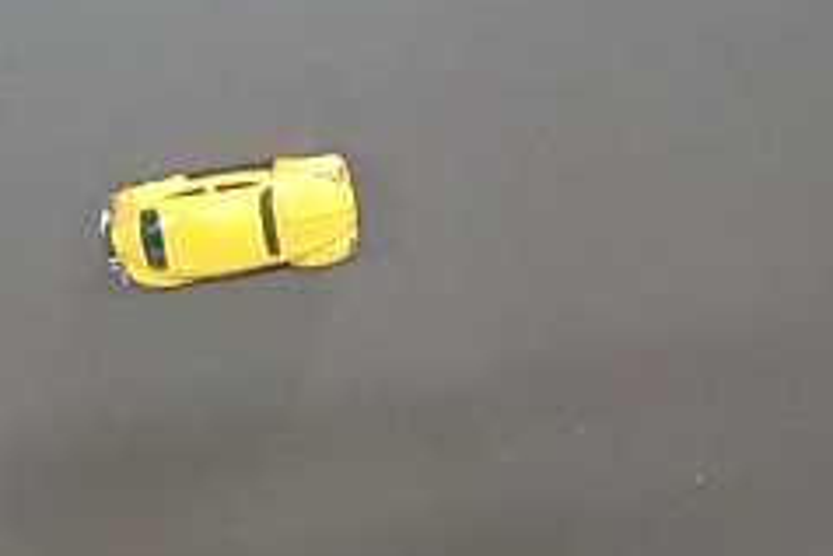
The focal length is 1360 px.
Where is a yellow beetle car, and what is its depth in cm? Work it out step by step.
Location: (180, 229)
Edge pixels: (103, 241), (356, 205)
Span in pixels = sqrt((356 - 103)^2 + (241 - 205)^2) = 256 px
Physical span: about 10.9 cm
Distance = focal length * physical span / span in pixels = 1360 * 10.9 / 256 = 57.9 cm
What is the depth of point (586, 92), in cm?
59.2
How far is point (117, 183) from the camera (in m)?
0.597
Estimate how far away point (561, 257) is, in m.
0.609
